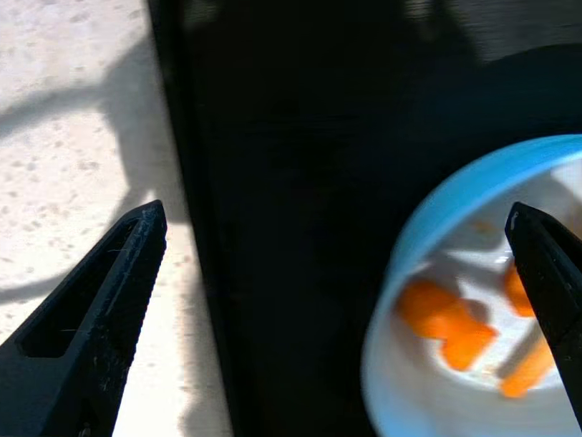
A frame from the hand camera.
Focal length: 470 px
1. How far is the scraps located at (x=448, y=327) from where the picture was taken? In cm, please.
16.2
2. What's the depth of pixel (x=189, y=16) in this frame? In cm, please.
14.1
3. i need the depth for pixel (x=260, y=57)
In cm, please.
14.5
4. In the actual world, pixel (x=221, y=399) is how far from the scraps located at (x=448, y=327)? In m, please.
0.109
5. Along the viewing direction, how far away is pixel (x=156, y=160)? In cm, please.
16.4
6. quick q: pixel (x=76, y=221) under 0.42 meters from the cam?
Yes
